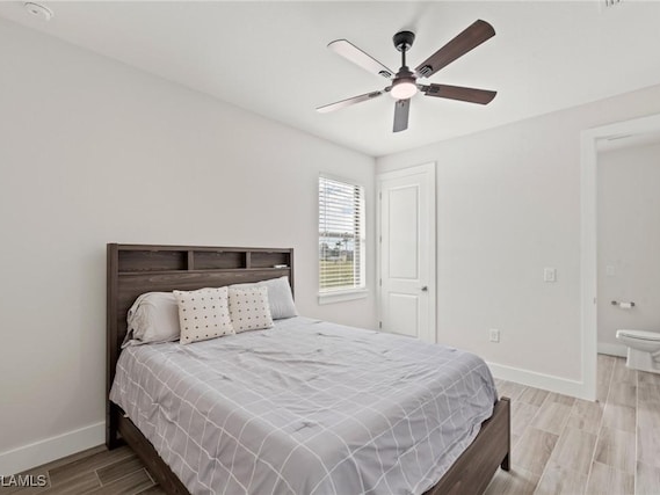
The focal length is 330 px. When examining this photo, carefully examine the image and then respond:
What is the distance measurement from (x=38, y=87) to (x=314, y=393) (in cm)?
251

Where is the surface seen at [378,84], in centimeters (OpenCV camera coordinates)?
(40, -134, 270)

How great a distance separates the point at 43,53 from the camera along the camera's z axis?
216 cm

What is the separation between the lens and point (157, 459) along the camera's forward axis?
67.2 inches

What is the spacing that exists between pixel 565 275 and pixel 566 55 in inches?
75.2

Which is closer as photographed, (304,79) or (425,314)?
(304,79)

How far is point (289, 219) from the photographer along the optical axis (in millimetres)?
3605

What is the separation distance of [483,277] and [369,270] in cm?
150

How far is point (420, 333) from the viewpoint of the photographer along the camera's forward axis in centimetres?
419

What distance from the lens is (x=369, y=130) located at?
12.2ft

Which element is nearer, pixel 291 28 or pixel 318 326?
pixel 291 28

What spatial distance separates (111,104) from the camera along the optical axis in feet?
7.91

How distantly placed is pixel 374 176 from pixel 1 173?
3.79 metres

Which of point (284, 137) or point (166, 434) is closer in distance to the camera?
point (166, 434)

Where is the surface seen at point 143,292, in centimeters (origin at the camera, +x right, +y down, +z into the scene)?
(-135, 33, 244)

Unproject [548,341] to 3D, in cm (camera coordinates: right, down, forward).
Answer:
(215, 93, 322)

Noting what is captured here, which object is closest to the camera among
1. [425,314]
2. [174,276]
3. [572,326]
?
[174,276]

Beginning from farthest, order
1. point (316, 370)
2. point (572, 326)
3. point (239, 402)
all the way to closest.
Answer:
point (572, 326), point (316, 370), point (239, 402)

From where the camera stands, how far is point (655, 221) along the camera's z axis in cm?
397

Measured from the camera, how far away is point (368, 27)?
204 centimetres

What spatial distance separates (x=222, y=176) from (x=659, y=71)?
11.8ft

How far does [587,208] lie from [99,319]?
4.11 metres

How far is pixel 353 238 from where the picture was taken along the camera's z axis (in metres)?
4.42
